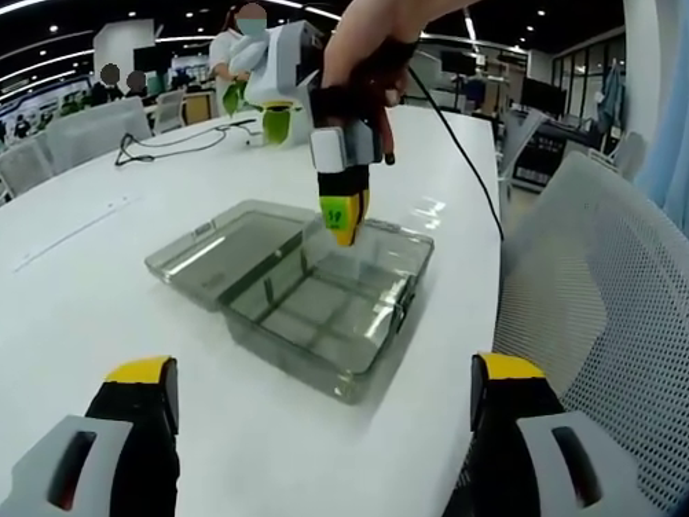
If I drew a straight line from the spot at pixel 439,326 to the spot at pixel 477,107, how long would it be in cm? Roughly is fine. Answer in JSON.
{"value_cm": 505}

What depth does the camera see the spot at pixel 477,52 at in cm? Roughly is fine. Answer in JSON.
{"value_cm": 412}

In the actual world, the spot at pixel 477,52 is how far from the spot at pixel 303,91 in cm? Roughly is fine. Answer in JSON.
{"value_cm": 608}

